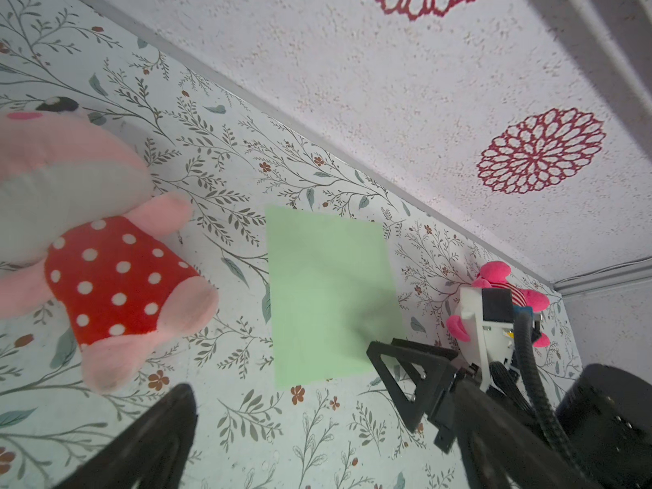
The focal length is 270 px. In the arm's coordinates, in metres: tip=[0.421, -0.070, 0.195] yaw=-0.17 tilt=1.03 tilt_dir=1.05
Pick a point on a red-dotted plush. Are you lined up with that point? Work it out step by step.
Red-dotted plush: at (115, 274)
Going straight down, the gripper lands at: (215, 397)
Error right in the picture ≈ -0.088 m
Error up in the picture ≈ 0.068 m
Picture right, in the arm's axes = (cos(yaw), sin(yaw)) = (cos(-0.17), sin(-0.17)) = (0.986, -0.169)
Picture up, in the arm's axes = (-sin(yaw), cos(yaw)) = (0.169, 0.986)
Move = error right × picture right + error up × picture up = -0.088 × (0.986, -0.169) + 0.068 × (0.169, 0.986) = (-0.075, 0.082) m
New position = tip + move = (0.421, -0.070) + (-0.075, 0.082) = (0.346, 0.012) m
Length of the move = √((-0.075)² + 0.082²) = 0.111 m
Lined up (within 0.02 m)? 0.111 ≥ 0.02, so no
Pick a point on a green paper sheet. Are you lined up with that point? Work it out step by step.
Green paper sheet: at (335, 304)
Going straight down, the gripper lands at: (215, 397)
Error right in the picture ≈ 0.126 m
Error up in the picture ≈ 0.095 m
Picture right, in the arm's axes = (cos(yaw), sin(yaw)) = (cos(-0.17), sin(-0.17)) = (0.986, -0.169)
Picture up, in the arm's axes = (-sin(yaw), cos(yaw)) = (0.169, 0.986)
Move = error right × picture right + error up × picture up = 0.126 × (0.986, -0.169) + 0.095 × (0.169, 0.986) = (0.140, 0.072) m
New position = tip + move = (0.421, -0.070) + (0.140, 0.072) = (0.561, 0.002) m
Length of the move = √(0.140² + 0.072²) = 0.157 m
Lined up (within 0.02 m)? 0.157 ≥ 0.02, so no
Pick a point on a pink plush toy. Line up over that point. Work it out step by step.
Pink plush toy: at (58, 208)
Going straight down, the gripper lands at: (215, 397)
Error right in the picture ≈ -0.126 m
Error up in the picture ≈ 0.100 m
Picture right, in the arm's axes = (cos(yaw), sin(yaw)) = (cos(-0.17), sin(-0.17)) = (0.986, -0.169)
Picture up, in the arm's axes = (-sin(yaw), cos(yaw)) = (0.169, 0.986)
Move = error right × picture right + error up × picture up = -0.126 × (0.986, -0.169) + 0.100 × (0.169, 0.986) = (-0.107, 0.120) m
New position = tip + move = (0.421, -0.070) + (-0.107, 0.120) = (0.314, 0.050) m
Length of the move = √((-0.107)² + 0.120²) = 0.161 m
Lined up before the move (within 0.02 m)? 0.161 ≥ 0.02, so no
